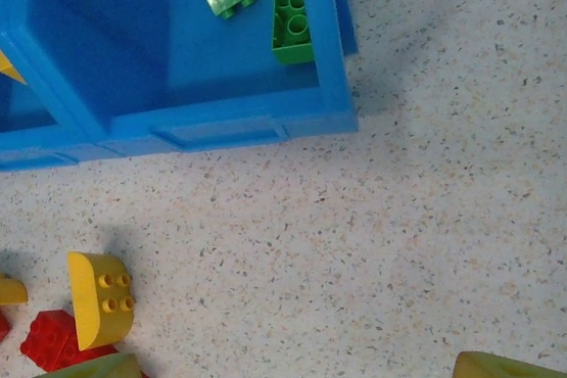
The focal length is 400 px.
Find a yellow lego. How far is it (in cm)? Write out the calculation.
Position in the image: (100, 281)
Endpoints: (96, 254), (108, 343)
Span in pixels = sqrt((108 - 96)^2 + (343 - 254)^2) = 90 px
Real span ≈ 5.9 cm
Distance = focal length * real span / span in pixels = 400 * 5.9 / 90 = 26.2 cm
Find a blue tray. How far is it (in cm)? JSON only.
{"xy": [132, 64], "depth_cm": 25.2}
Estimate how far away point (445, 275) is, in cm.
22.0
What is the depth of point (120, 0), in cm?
24.4
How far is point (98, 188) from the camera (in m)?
0.298
